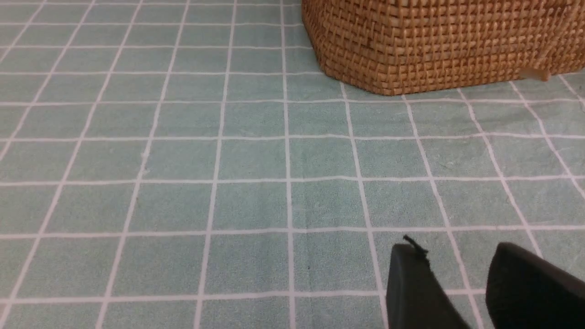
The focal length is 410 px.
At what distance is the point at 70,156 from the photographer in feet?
0.95

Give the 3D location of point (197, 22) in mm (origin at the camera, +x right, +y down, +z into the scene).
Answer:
(-97, -146, 412)

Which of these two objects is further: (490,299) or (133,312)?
(133,312)

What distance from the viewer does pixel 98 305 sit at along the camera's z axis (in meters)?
0.22

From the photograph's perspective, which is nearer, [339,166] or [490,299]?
[490,299]

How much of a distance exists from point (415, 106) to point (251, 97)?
0.430 feet

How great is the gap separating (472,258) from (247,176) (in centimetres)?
14.7

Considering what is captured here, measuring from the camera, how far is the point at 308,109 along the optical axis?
0.32 meters

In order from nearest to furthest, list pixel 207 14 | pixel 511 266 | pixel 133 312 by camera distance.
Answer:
pixel 511 266 → pixel 133 312 → pixel 207 14

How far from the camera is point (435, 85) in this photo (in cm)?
33.6

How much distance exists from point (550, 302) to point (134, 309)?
0.19 metres

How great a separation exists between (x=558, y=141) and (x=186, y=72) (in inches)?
11.66

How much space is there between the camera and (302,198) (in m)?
0.27

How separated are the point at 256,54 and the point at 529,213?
0.25 metres

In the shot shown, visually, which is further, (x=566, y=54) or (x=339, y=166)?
(x=566, y=54)

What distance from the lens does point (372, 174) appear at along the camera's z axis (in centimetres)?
27.9

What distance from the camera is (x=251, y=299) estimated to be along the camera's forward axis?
0.718 ft

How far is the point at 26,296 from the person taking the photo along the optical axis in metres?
0.22

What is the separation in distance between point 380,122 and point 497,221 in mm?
109

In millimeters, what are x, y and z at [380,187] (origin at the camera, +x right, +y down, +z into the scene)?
(56, 12, 271)

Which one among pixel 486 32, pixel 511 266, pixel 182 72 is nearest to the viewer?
pixel 511 266

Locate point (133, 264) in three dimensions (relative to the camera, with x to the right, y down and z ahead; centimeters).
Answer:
(-9.1, 5.3, 23.2)

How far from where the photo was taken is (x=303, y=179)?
0.903 ft
